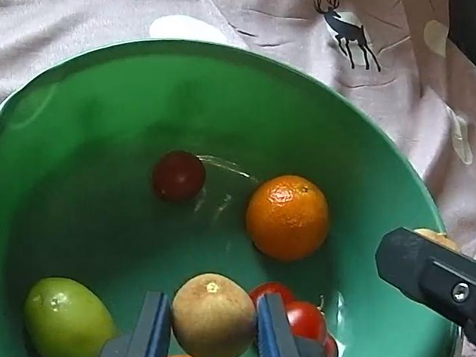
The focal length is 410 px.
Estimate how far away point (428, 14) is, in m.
0.472
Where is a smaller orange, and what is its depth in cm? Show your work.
Pixel: (289, 207)
Edges: (287, 175), (287, 261)
Apparent size = 261 - 175 = 86 px
Real size ≈ 4.5 cm
Depth = focal length * real size / apparent size = 410 * 4.5 / 86 = 21.5 cm
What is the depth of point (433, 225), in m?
0.176
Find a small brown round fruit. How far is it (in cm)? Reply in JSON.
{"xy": [214, 319], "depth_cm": 11.0}
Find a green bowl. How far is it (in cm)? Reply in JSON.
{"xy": [54, 194], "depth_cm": 19.4}
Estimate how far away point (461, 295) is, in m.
0.093
